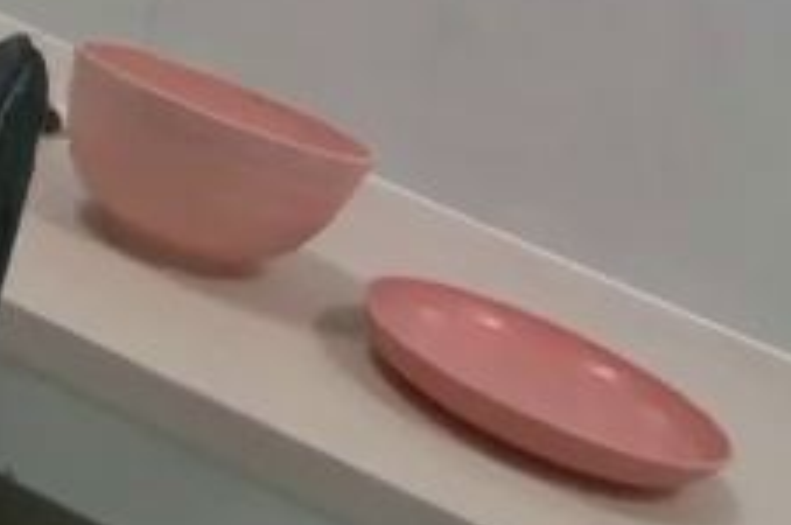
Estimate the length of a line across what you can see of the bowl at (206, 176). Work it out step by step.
Actual size ≈ 12.2 cm
Edge pixels: (69, 121), (325, 224)
Size in the image = √((325 − 69)² + (224 − 121)²) = 276 px
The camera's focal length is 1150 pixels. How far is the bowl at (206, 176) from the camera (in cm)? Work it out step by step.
Distance = focal length × actual size / size in the image = 1150 × 12.2 / 276 = 50.8 cm
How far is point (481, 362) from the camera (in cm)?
52.2
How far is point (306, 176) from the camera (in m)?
0.476
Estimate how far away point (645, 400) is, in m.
0.536
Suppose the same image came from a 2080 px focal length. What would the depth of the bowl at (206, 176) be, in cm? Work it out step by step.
Distance = focal length × actual size / size in the image = 2080 × 12.2 / 276 = 91.9 cm
